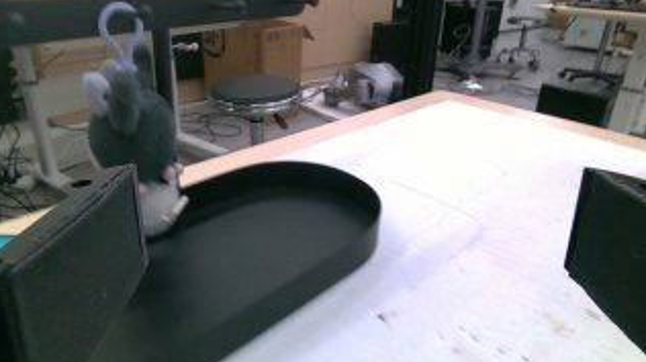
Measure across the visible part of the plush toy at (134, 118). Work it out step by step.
Actual span ≈ 5.3 cm
Edges: (88, 126), (173, 113)
Apparent span = √((173 - 88)² + (126 - 113)²) = 86 px
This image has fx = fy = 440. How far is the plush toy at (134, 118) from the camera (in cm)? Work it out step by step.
Depth = focal length × actual span / apparent span = 440 × 5.3 / 86 = 27.1 cm
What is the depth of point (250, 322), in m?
0.263
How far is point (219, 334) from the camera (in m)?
0.246
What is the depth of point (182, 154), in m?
2.075
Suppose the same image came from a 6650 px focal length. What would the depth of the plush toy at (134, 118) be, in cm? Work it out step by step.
Depth = focal length × actual span / apparent span = 6650 × 5.3 / 86 = 409.8 cm
